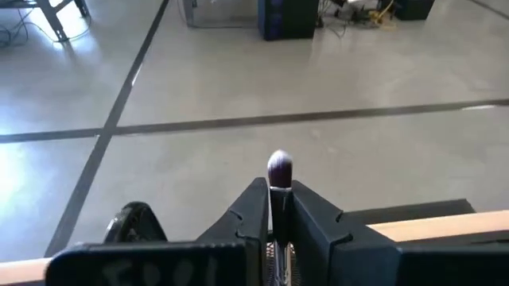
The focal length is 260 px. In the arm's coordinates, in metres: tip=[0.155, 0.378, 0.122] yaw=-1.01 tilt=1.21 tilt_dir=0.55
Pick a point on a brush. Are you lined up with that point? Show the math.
Brush: pixel (280, 171)
Going straight down, the gripper lands at: (280, 190)
Gap right in the picture ~ -0.001 m
Gap up in the picture ~ -0.006 m, after correcting for the viewing angle (in raw pixels, the point is above the landing spot)
Picture right, in the arm's axes = (cos(yaw), sin(yaw)) = (cos(-1.01), sin(-1.01)) = (0.532, -0.847)
Picture up, in the arm's axes = (-sin(yaw), cos(yaw)) = (0.847, 0.532)
Move = gap right * picture right + gap up * picture up = -0.001 * (0.532, -0.847) + (-0.006) * (0.847, 0.532) = (-0.006, -0.002) m
New position = tip + move = (0.155, 0.378) + (-0.006, -0.002) = (0.149, 0.376) m
Distance to move = sqrt((-0.006)**2 + (-0.002)**2) = 0.006 m
Lined up (within 0.02 m)? 0.006 < 0.02, so yes
